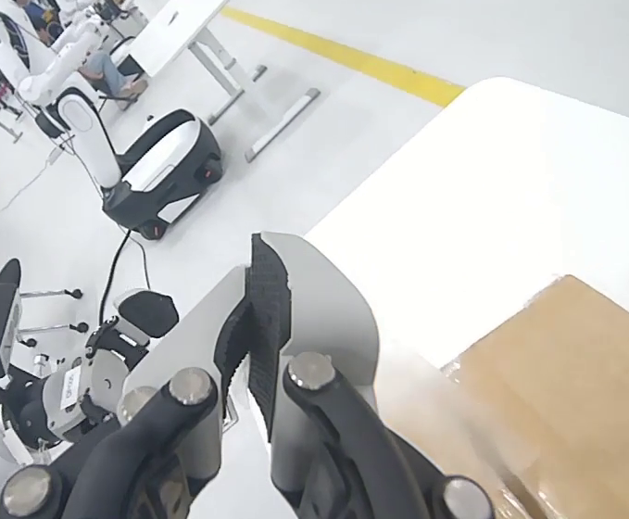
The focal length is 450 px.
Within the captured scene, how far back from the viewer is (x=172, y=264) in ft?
6.777

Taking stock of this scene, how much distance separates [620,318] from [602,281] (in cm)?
20.1

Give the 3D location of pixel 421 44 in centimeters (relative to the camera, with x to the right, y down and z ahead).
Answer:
(44.1, -91.1, 191.8)

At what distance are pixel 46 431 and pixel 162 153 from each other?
1.917 metres

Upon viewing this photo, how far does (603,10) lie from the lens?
1.474 metres

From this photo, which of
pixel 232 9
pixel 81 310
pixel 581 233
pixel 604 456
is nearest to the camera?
pixel 604 456

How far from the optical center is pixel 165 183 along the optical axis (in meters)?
2.041

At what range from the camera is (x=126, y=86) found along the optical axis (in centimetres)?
371.3

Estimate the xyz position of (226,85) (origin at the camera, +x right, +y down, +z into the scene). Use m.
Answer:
(-0.524, -1.015, 2.542)

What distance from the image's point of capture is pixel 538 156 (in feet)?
1.914

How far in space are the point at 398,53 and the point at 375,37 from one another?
9.51 inches

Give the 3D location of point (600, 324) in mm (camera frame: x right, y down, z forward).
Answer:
(177, 41, 290)

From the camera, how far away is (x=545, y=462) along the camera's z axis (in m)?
0.261

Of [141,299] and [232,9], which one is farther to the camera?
[232,9]

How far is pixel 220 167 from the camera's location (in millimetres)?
2215

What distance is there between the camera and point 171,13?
2.110 meters

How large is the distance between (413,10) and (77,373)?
2250mm

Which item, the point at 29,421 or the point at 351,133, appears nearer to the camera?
the point at 29,421

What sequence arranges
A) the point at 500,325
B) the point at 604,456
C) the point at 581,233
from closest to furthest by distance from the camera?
the point at 604,456 < the point at 500,325 < the point at 581,233

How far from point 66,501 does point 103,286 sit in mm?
2538

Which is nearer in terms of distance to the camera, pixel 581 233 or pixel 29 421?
pixel 29 421

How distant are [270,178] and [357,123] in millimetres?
445

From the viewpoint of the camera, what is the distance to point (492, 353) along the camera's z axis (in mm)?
311
